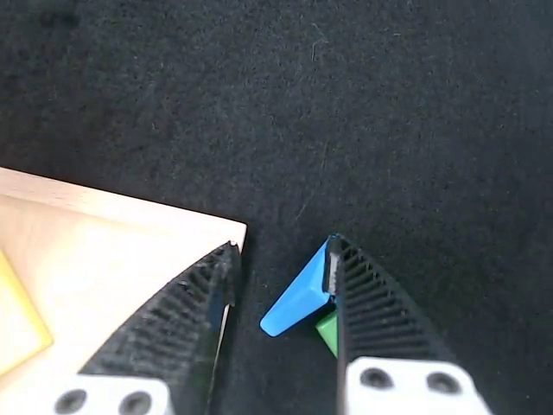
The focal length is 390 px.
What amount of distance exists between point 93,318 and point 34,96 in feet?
0.326

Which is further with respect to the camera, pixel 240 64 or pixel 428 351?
pixel 240 64

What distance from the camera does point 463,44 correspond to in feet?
0.580

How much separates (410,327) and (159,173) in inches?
4.62

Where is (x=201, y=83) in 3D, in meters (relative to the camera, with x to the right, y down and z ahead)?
(-0.031, -0.052, 0.173)

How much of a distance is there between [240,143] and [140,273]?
0.068 m

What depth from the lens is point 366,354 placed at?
8.7 cm

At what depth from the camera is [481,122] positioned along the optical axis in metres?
0.172

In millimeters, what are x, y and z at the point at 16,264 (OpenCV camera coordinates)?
(-104, 26, 161)

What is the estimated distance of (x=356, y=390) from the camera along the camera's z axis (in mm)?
75

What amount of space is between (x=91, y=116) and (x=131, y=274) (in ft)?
0.232

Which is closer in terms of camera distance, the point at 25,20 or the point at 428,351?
the point at 428,351

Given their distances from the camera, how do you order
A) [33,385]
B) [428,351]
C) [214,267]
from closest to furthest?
1. [428,351]
2. [214,267]
3. [33,385]

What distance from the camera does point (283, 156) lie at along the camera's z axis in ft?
0.555

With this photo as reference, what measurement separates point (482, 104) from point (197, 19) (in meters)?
0.132

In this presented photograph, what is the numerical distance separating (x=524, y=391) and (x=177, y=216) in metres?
0.159

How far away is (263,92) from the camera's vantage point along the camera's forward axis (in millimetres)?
173

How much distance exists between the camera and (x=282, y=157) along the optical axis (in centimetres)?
16.9

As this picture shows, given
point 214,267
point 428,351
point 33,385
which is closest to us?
point 428,351

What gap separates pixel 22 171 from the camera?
0.168m

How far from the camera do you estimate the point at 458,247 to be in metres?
0.165

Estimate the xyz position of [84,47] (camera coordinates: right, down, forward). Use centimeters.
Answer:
(-8.3, -6.8, 17.5)

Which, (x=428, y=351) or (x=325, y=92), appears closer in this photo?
(x=428, y=351)
